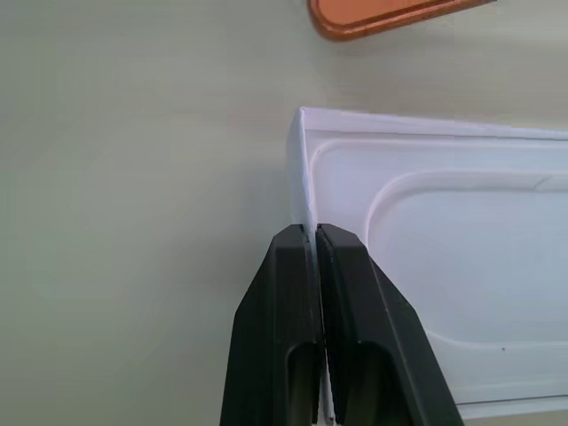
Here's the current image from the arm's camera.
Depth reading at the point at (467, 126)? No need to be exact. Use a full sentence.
The point at (467, 126) appears at a camera distance of 13 cm.
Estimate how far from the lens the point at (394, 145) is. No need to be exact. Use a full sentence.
The estimated depth of the point at (394, 145) from the camera is 12 cm.
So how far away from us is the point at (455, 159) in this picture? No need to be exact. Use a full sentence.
From where the picture was taken, the point at (455, 159) is about 12 cm away.
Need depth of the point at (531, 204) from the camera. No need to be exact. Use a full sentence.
The point at (531, 204) sits 12 cm from the camera.
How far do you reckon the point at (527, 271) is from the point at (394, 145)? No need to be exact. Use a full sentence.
The segment joining the point at (527, 271) and the point at (394, 145) has a length of 6 cm.
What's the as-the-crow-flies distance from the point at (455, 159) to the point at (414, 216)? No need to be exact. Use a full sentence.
The real-world distance between the point at (455, 159) and the point at (414, 216) is approximately 3 cm.
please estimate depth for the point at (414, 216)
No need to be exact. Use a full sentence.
The distance between the lens and the point at (414, 216) is 11 cm.
